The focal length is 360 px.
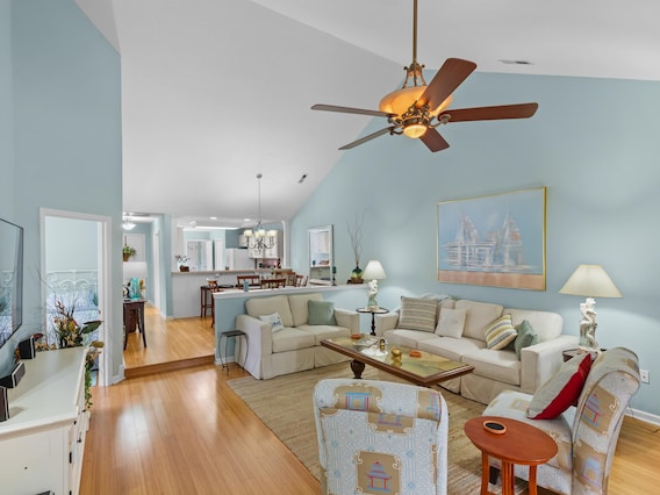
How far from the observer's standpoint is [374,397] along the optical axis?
5.22 feet

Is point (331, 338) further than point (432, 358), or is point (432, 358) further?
point (331, 338)

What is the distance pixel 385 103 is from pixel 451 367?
2.31 m

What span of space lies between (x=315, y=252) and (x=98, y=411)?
206 inches

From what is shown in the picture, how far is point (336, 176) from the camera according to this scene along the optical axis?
736 centimetres

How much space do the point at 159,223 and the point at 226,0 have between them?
5.36m

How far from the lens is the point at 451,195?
5.11 meters

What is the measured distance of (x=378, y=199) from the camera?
6.36 metres

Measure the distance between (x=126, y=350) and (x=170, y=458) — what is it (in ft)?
10.1

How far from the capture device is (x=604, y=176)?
3605 mm

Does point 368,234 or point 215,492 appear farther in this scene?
point 368,234

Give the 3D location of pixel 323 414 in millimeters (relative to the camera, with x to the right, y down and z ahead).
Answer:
(-32, 788, 1687)

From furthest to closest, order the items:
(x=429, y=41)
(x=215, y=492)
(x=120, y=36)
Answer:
1. (x=120, y=36)
2. (x=429, y=41)
3. (x=215, y=492)

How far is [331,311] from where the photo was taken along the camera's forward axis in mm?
5156

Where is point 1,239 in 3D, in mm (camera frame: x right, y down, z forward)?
(-2038, -47, 2147)

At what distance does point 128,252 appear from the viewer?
6.82 m

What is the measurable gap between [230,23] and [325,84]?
1693 millimetres

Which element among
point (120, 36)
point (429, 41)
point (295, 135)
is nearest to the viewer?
point (429, 41)

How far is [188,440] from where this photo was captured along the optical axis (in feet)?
9.56

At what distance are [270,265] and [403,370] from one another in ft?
26.8

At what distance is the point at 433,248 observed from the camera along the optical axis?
5.35m

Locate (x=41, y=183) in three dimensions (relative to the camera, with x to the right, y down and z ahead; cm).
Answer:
(-278, -62, 335)

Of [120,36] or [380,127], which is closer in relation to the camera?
[120,36]
